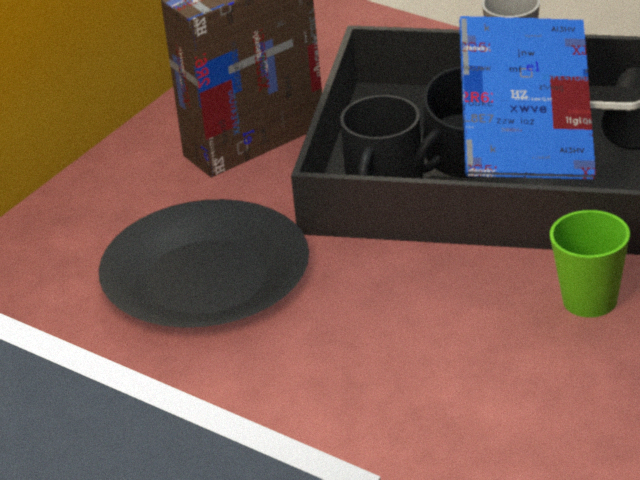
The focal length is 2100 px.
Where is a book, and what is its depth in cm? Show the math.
Pixel: (526, 98)
Edge pixels: (463, 100), (589, 95)
Apparent size = √((589 − 463)² + (100 − 95)²) = 126 px
True size ≈ 13.3 cm
Distance from the camera = focal length × true size ÷ apparent size = 2100 × 13.3 ÷ 126 = 221.7 cm
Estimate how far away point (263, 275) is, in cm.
214.6
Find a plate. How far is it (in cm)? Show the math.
Pixel: (203, 263)
Edge pixels: (99, 276), (308, 250)
Apparent size = √((308 − 99)² + (276 − 250)²) = 211 px
True size ≈ 21.3 cm
Distance from the camera = focal length × true size ÷ apparent size = 2100 × 21.3 ÷ 211 = 212.0 cm
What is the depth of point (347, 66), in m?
2.371
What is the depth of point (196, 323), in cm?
206.6
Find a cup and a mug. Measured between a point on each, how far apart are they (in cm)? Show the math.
Cup: at (589, 260), depth ≈ 200.0 cm
Mug: at (381, 137), depth ≈ 219.3 cm
Offset in the image plane ≈ 23.0 cm
Depth offset = 219.3 − 200.0 = 19.3 cm
Distance = √(offset in the image plane² + depth offset²) = √(23.0² + 19.3²) = 30.0 cm
